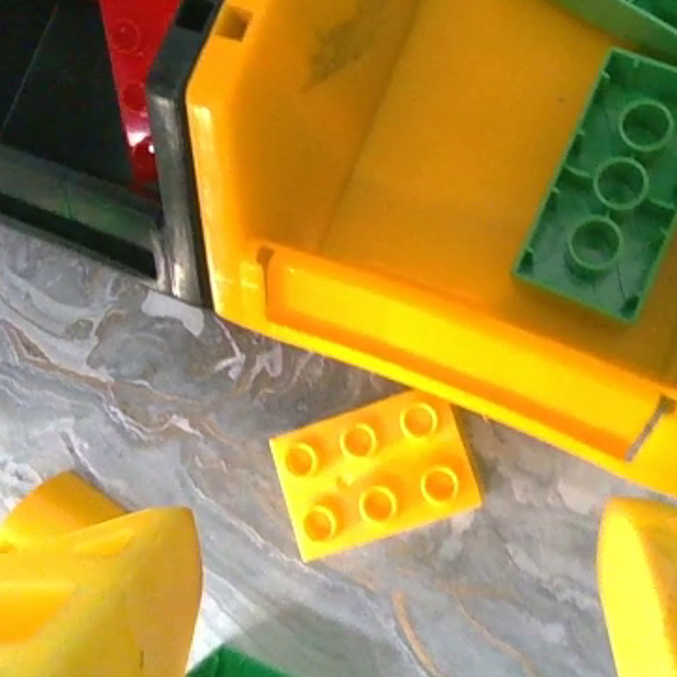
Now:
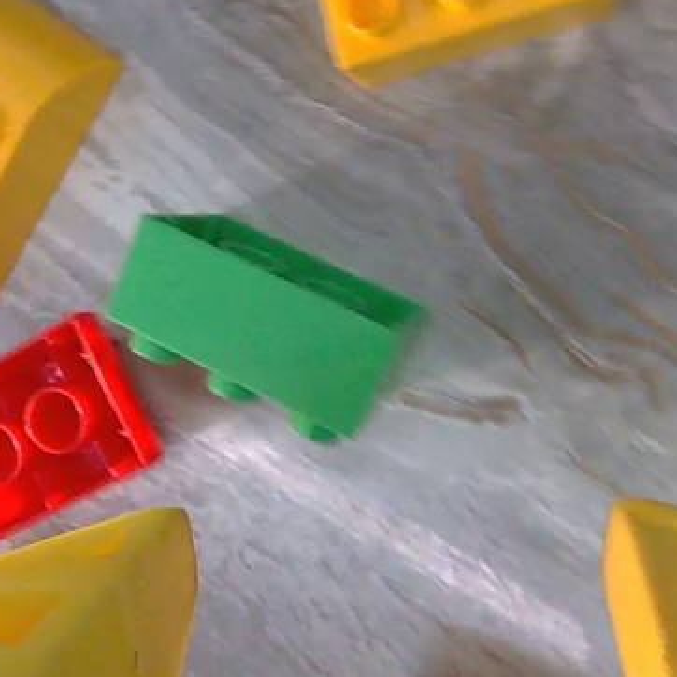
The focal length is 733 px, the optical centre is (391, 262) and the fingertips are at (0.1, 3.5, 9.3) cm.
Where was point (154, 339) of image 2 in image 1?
out of view
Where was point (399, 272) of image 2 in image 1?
out of view
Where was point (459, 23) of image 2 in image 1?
[379, 531]
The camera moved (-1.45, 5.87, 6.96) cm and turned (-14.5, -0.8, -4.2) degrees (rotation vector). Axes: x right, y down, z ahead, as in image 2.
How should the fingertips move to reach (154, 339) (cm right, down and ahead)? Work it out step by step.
Match in image 1: out of view, so can't triangulate
Depth ≈ 12.2 cm
Right of the camera = (x − centre x) × depth ÷ focal length = (154 − 391) × 12.2 ÷ 733 = -3.9 cm
Down from the camera = (y − centre y) × depth ÷ focal length = (339 − 262) × 12.2 ÷ 733 = 1.3 cm
Offset = (right, down, depth) − fingertips = (-3.9, 1.3, 12.2) − (0.1, 3.5, 9.3) = (-4.0, -2.2, 2.9) cm
Is that point where the fingertips would close? no
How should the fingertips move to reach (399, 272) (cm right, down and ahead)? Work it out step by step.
Match in image 1: out of view, so can't triangulate
Depth ≈ 14.5 cm
Right of the camera = (x − centre x) × depth ÷ focal length = (399 − 391) × 14.5 ÷ 733 = 0.2 cm
Down from the camera = (y − centre y) × depth ÷ focal length = (272 − 262) × 14.5 ÷ 733 = 0.2 cm
Offset = (right, down, depth) − fingertips = (0.2, 0.2, 14.5) − (0.1, 3.5, 9.3) = (0.1, -3.3, 5.2) cm
Is that point where the fingertips would close? no
